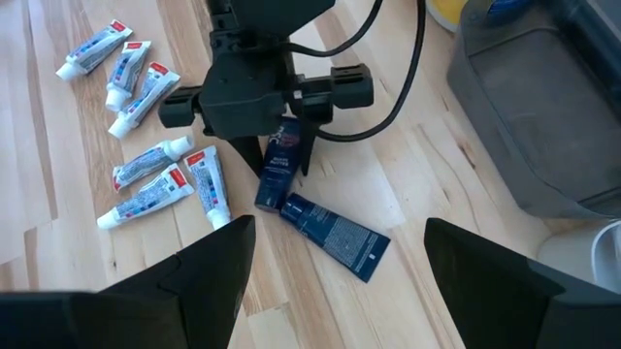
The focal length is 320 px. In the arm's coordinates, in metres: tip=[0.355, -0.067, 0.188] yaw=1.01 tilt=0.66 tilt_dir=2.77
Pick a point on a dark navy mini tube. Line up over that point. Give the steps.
Dark navy mini tube: pixel (356, 245)
Where the gripper would land: (351, 254)
Offset right in the image ≈ 0.004 m
Offset up in the image ≈ 0.007 m
Image right, in the arm's axes = (cos(yaw), sin(yaw)) = (cos(1.01), sin(1.01)) = (0.532, 0.847)
Image up, in the arm's axes = (-sin(yaw), cos(yaw)) = (-0.847, 0.532)
Move = offset right · image right + offset up · image up = 0.004 · (0.532, 0.847) + 0.007 · (-0.847, 0.532) = (-0.004, 0.007) m
New position = tip + move = (0.355, -0.067) + (-0.004, 0.007) = (0.351, -0.060) m
Length of the move = √((-0.004)² + 0.007²) = 0.008 m
Lined up already (within 0.02 m)? 0.008 < 0.02, so yes
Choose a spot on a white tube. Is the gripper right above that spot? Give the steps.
White tube: pixel (169, 188)
Where the gripper would land: (351, 254)
Offset right in the image ≈ -0.188 m
Offset up in the image ≈ 0.066 m
Image right, in the arm's axes = (cos(yaw), sin(yaw)) = (cos(1.01), sin(1.01)) = (0.532, 0.847)
Image up, in the arm's axes = (-sin(yaw), cos(yaw)) = (-0.847, 0.532)
Move = offset right · image right + offset up · image up = -0.188 · (0.532, 0.847) + 0.066 · (-0.847, 0.532) = (-0.156, -0.124) m
New position = tip + move = (0.355, -0.067) + (-0.156, -0.124) = (0.199, -0.191) m
Length of the move = √((-0.156)² + (-0.124)²) = 0.199 m
Lined up (within 0.02 m)? 0.199 ≥ 0.02, so no
